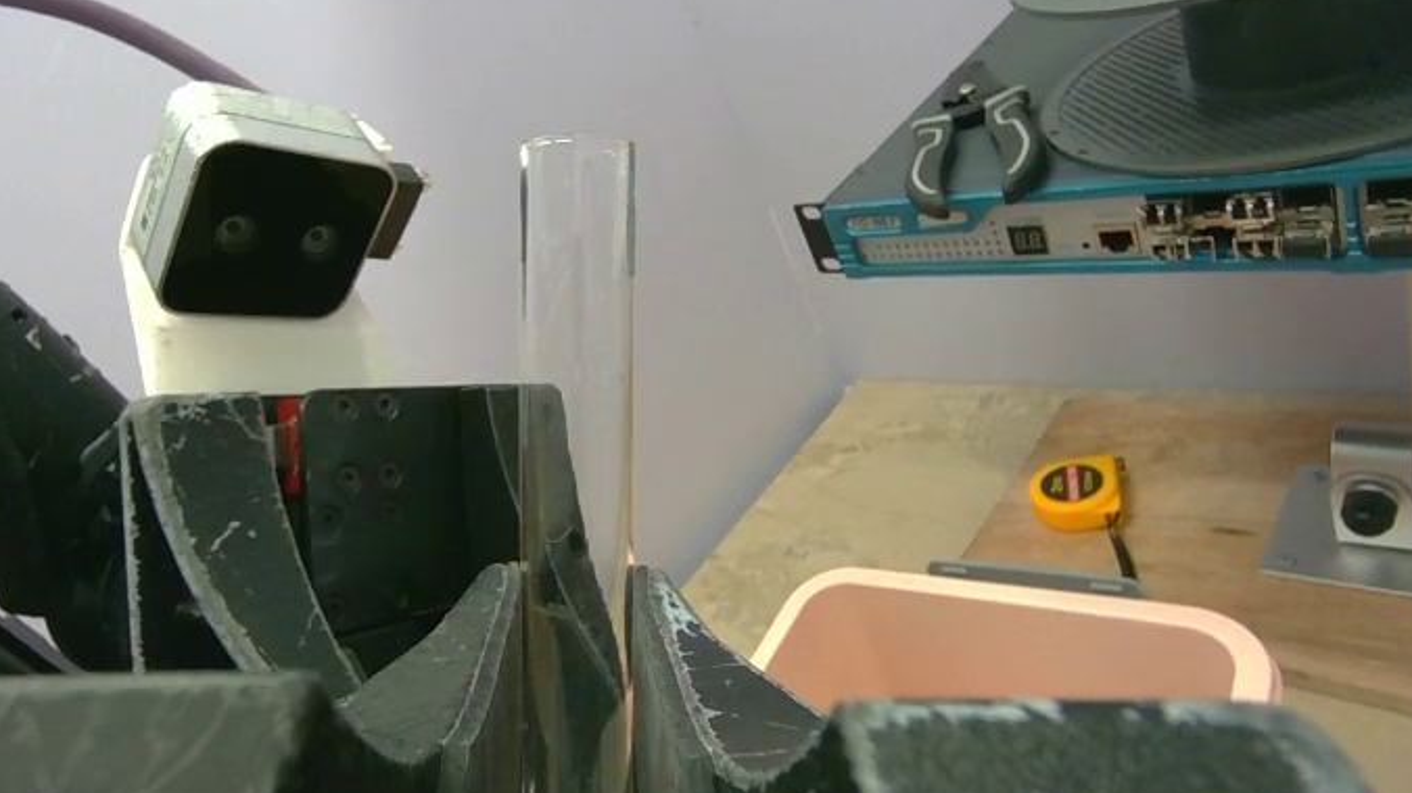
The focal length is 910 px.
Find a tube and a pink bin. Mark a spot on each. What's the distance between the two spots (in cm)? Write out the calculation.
Tube: pixel (575, 343), depth ≈ 13.3 cm
Pink bin: pixel (882, 635), depth ≈ 48.1 cm
Gap across the image ≈ 21.4 cm
Depth gap = 48.1 - 13.3 = 34.8 cm
Straight-line distance = √(gap across the image² + depth gap²) = √(21.4² + 34.8²) = 40.9 cm
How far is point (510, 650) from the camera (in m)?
0.102
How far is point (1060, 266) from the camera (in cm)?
38.7
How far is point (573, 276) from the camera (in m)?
0.134
